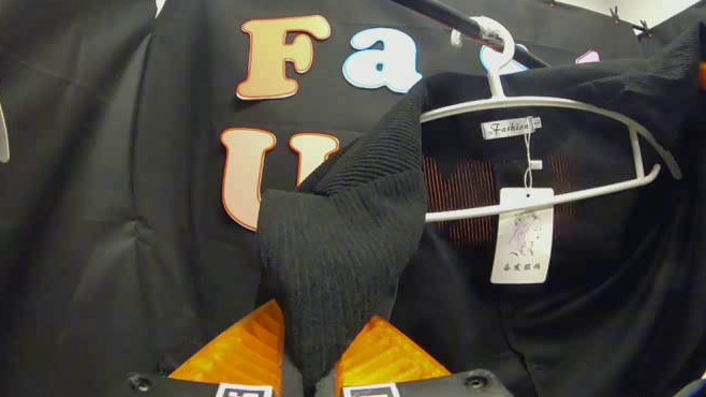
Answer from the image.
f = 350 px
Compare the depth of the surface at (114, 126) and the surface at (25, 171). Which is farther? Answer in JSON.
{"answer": "surface at (114, 126)"}
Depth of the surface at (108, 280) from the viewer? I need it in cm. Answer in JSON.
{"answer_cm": 72.6}
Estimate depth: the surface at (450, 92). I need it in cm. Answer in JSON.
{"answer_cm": 26.8}
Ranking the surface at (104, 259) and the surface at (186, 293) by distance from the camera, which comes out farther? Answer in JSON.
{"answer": "surface at (186, 293)"}
